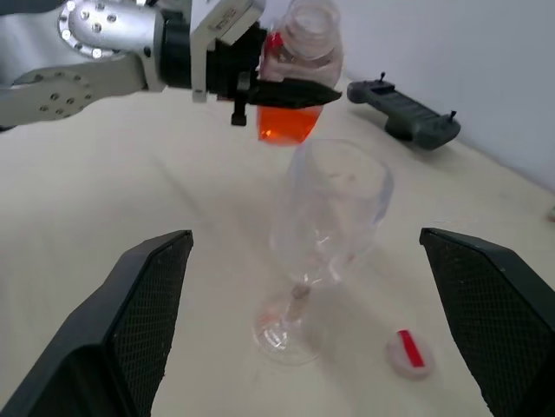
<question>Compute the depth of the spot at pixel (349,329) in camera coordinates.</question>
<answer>30.3 centimetres from the camera.</answer>
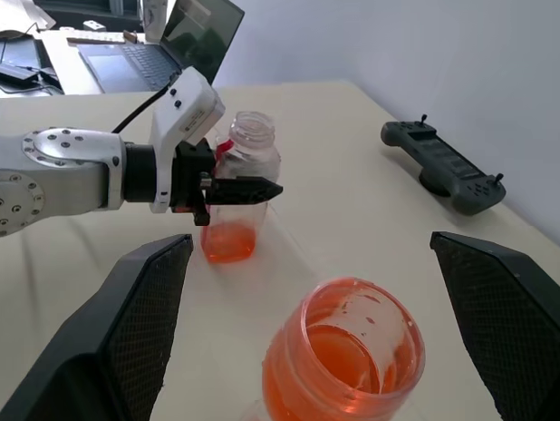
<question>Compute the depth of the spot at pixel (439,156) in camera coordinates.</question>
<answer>55.1 centimetres from the camera.</answer>
